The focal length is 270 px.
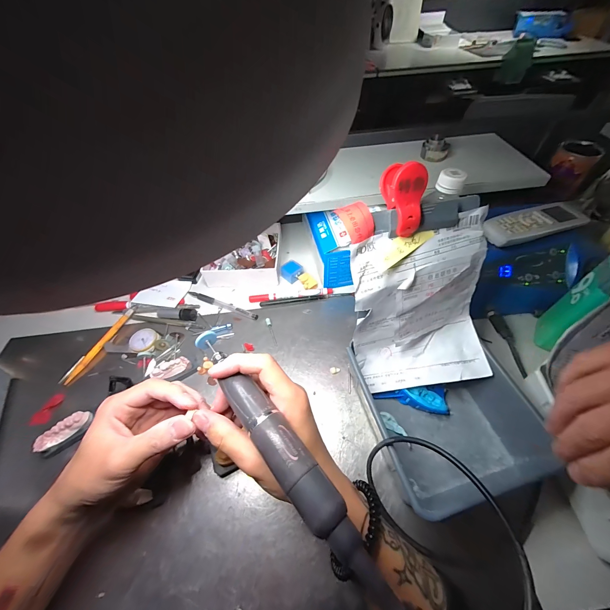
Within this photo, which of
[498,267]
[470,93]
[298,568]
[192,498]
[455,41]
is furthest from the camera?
[455,41]

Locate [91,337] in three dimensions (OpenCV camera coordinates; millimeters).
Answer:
(-342, 52, 436)

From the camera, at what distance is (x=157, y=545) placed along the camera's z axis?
0.266 meters

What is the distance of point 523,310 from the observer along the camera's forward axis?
1.303 ft

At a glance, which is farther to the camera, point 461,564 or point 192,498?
point 192,498

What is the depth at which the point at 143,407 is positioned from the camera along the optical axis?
0.231 metres

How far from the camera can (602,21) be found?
1484 mm

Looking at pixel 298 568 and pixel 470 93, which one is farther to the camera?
pixel 470 93

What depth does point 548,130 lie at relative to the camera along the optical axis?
1.146 metres

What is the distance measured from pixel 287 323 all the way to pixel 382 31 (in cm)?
185.6

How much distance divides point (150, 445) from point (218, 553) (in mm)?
149

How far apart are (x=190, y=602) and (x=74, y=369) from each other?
1.045ft

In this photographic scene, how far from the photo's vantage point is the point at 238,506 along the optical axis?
0.282 meters

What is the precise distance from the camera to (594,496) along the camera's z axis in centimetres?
23.7

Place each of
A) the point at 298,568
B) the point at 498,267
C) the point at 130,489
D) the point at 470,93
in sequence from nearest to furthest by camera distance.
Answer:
the point at 130,489, the point at 298,568, the point at 498,267, the point at 470,93

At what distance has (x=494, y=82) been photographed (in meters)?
1.290

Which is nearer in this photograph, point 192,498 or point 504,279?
point 192,498

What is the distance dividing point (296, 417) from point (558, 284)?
16.77 inches

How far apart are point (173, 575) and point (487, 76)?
76.40 inches

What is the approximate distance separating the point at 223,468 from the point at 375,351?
21.7 cm

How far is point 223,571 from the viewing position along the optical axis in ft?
0.827

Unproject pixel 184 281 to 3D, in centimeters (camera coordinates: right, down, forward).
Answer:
(-21.4, -4.1, 48.4)

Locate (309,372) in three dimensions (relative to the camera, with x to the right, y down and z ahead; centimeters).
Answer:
(0.6, 9.1, 36.6)
